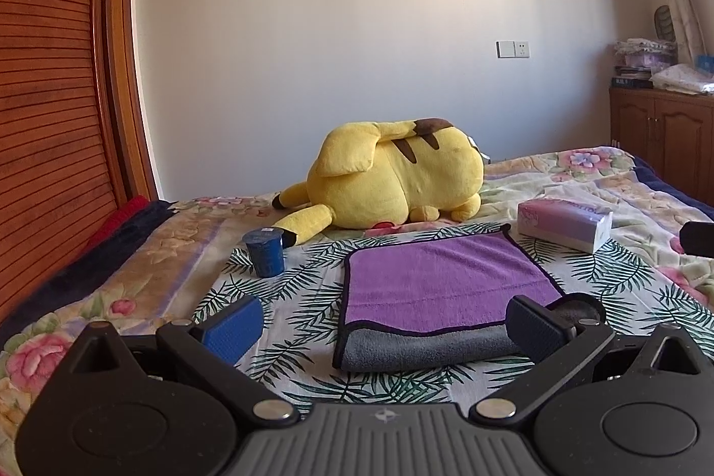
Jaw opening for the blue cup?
53 mm
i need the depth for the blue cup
552 mm
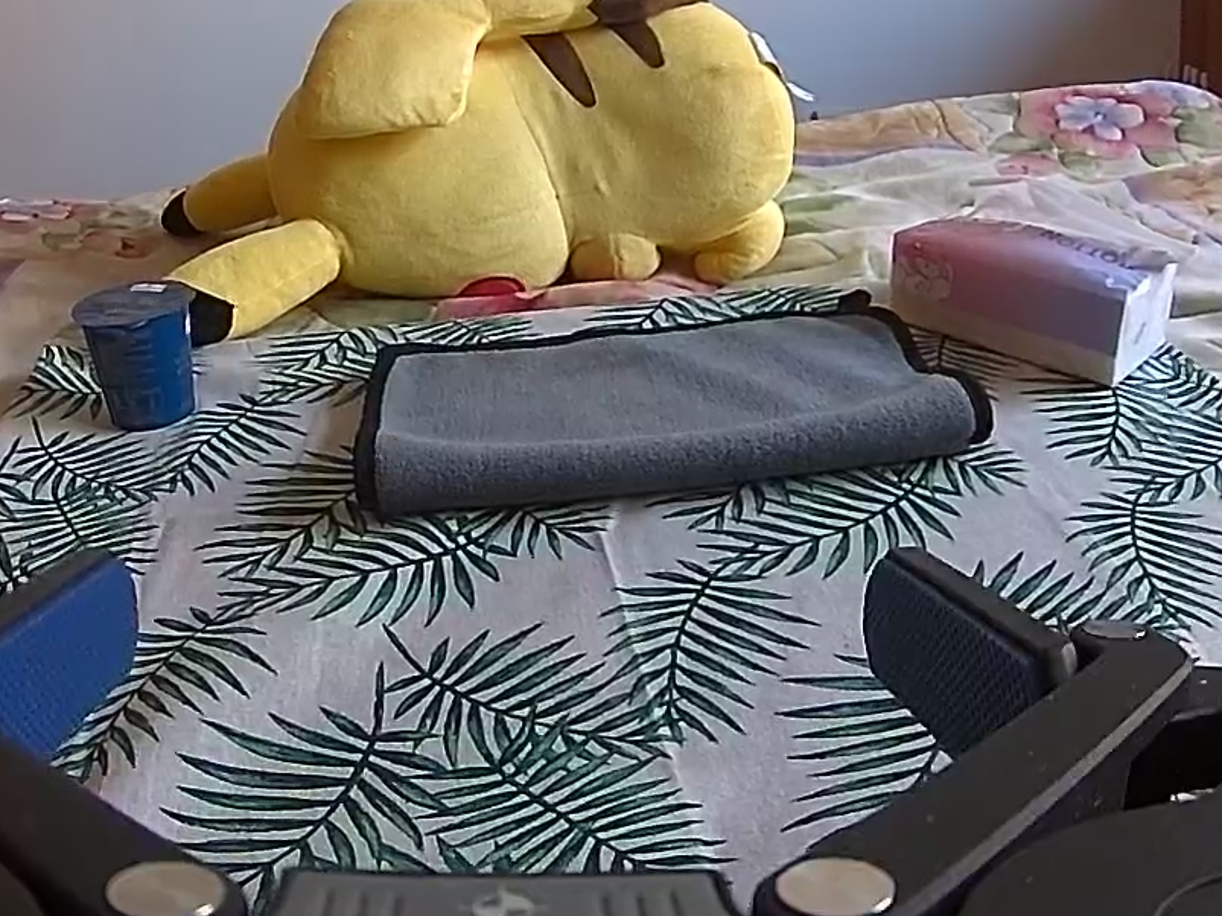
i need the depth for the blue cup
560 mm
